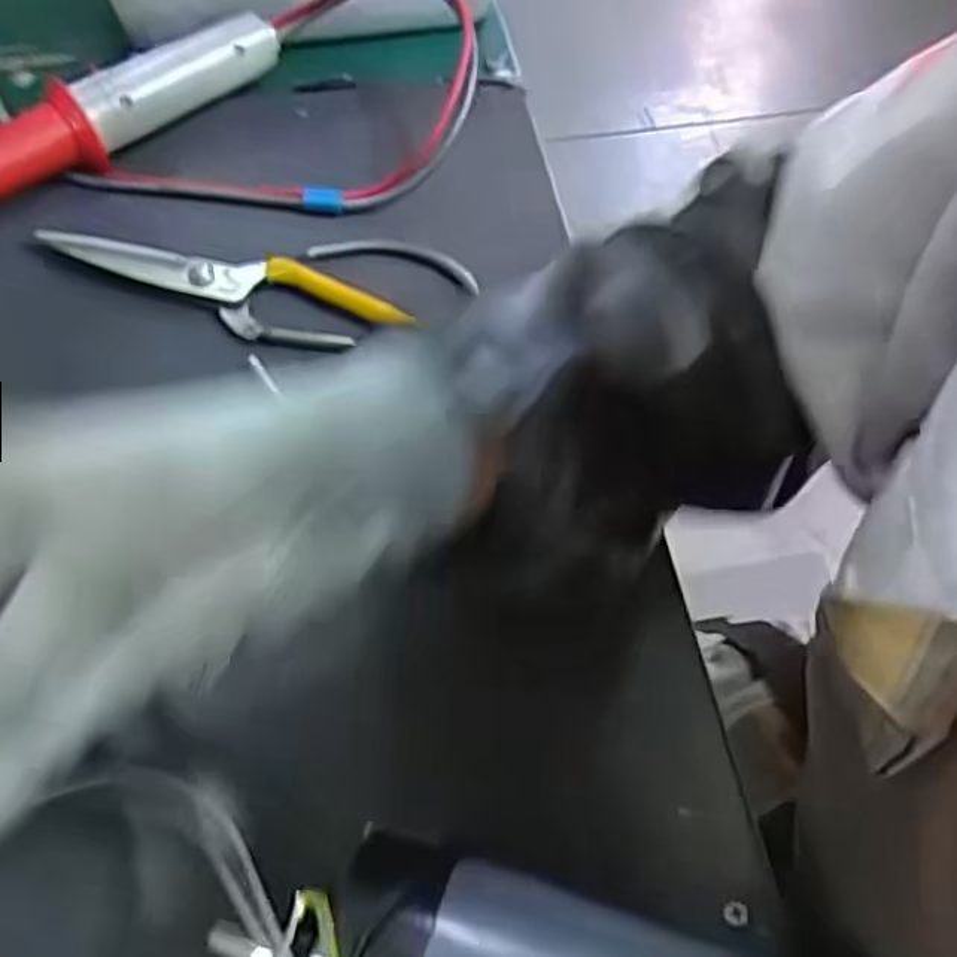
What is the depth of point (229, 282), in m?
0.397
